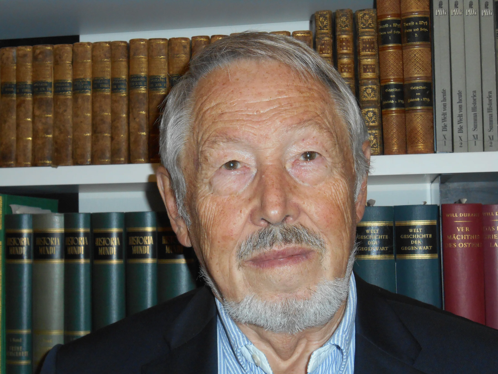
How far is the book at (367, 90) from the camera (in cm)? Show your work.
Edge pixels: (365, 9), (373, 154)
True size ≈ 18.6 cm
Apparent size = √((373 - 365)² + (154 - 9)²) = 145 px
Focal length ≈ 800 px
Depth = focal length · true size / apparent size = 800 · 18.6 / 145 = 102.6 cm
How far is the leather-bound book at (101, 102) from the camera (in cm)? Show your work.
Edge pixels: (102, 41), (101, 164)
True size ≈ 16.4 cm
Apparent size = √((102 - 101)² + (164 - 41)²) = 123 px
Depth = focal length · true size / apparent size = 800 · 16.4 / 123 = 106.7 cm
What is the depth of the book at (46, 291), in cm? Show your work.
Edge pixels: (36, 214), (35, 371)
True size ≈ 21.5 cm
Apparent size = √((36 - 35)² + (371 - 214)²) = 157 px
Depth = focal length · true size / apparent size = 800 · 21.5 / 157 = 109.6 cm
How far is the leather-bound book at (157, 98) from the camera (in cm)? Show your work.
Edge pixels: (158, 38), (157, 162)
True size ≈ 16.4 cm
Apparent size = √((158 - 157)² + (162 - 38)²) = 124 px
Depth = focal length · true size / apparent size = 800 · 16.4 / 124 = 105.8 cm
